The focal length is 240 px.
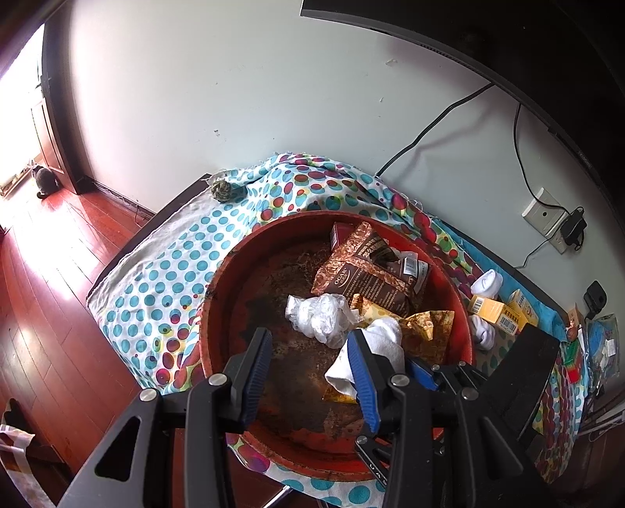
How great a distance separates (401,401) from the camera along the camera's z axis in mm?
68

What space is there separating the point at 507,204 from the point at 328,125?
402 mm

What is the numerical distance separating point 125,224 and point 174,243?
0.911 metres

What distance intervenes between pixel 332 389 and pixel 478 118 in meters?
0.469

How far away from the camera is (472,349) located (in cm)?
23.9

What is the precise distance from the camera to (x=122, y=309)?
362 millimetres

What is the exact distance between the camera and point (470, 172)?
0.354 metres

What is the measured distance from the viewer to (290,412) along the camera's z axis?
0.209 meters

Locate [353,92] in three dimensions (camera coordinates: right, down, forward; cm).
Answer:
(8.2, -32.2, 34.4)

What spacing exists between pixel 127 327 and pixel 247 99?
0.532 metres

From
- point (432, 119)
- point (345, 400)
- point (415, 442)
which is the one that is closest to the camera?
point (415, 442)

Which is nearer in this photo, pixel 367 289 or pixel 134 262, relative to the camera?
pixel 367 289

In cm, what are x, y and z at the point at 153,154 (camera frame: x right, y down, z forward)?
(-56.5, -42.0, 66.7)

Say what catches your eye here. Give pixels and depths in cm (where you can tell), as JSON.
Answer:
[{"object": "brown snack bag", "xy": [363, 270], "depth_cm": 26.2}, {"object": "socket", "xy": [543, 215]}, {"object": "basin", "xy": [219, 297], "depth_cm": 23.8}, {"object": "polka-dot cloth", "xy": [156, 297], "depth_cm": 39.3}, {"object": "crumpled clear plastic bag", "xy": [322, 317]}, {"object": "yellow-brown wrapper", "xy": [426, 332], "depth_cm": 23.1}]

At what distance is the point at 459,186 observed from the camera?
0.384 m

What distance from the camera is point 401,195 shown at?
0.402 metres

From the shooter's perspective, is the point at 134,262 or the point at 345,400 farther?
the point at 134,262

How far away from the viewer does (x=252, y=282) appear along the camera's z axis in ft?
0.937
